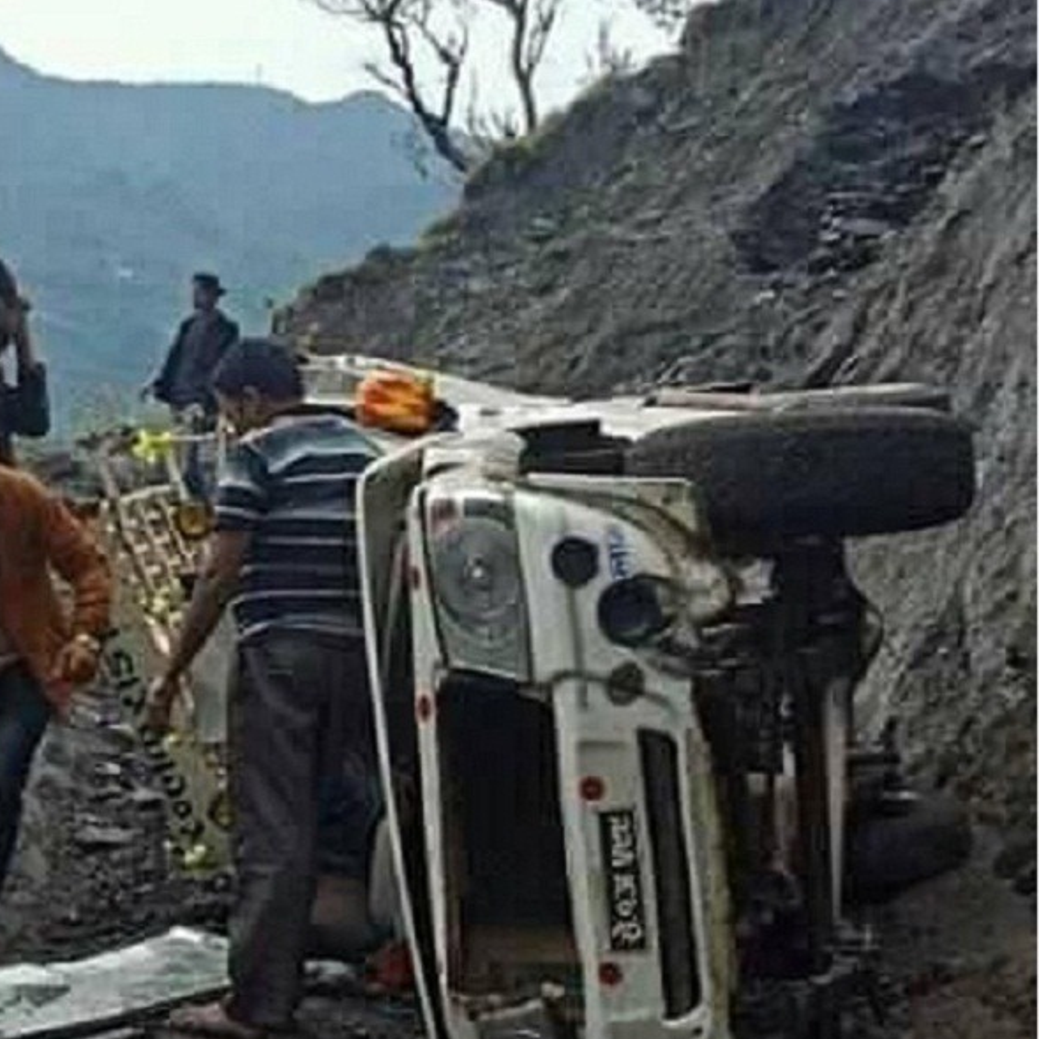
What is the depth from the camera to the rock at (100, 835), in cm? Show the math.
Edges: (73, 833), (134, 842)
True size parallel to the image plane ≈ 18.5 cm
Size in pixels = √((134 − 73)² + (842 − 833)²) = 62 px
Focal length ≈ 3150 px
Distance from the camera = focal length × true size ÷ size in pixels = 3150 × 18.5 ÷ 62 = 939.9 cm
